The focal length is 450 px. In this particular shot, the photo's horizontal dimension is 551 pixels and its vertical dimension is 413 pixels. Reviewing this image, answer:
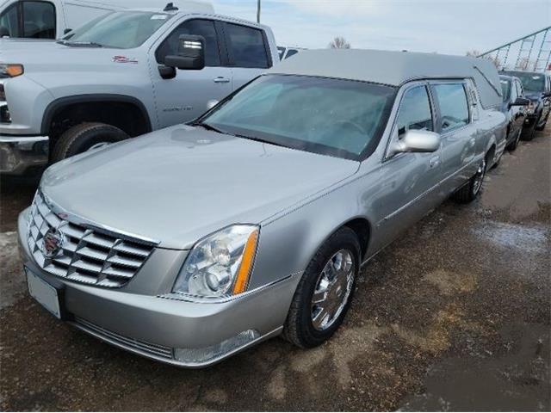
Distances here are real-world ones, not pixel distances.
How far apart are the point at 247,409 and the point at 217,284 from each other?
687 mm

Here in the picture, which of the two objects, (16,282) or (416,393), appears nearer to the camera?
(416,393)

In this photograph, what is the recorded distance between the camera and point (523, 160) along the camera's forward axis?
922 centimetres

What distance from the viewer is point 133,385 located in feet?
7.54

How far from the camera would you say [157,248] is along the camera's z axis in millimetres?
1997

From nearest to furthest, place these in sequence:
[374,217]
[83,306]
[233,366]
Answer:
[83,306], [233,366], [374,217]

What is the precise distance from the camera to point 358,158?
2.89 meters

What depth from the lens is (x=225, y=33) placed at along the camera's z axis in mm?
5445

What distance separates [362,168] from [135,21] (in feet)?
11.4

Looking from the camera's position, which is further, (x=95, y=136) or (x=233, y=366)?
(x=95, y=136)

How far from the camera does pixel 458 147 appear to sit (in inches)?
169

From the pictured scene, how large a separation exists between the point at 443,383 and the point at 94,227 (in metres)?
2.02

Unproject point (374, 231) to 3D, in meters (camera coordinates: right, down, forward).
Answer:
(0.66, 0.17, 3.00)

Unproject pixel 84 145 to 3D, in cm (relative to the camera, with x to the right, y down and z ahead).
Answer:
(-172, -55, 407)

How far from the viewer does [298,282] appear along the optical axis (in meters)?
2.33

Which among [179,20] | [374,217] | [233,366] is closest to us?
[233,366]

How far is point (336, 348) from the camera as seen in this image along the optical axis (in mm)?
2730

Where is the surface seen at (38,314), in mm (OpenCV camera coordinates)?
(-1468, 669, 2797)

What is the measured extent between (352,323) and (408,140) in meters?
1.27

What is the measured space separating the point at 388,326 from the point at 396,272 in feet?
2.82

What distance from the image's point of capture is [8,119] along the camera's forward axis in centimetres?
368

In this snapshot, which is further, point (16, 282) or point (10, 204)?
point (10, 204)

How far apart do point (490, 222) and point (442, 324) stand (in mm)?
2636
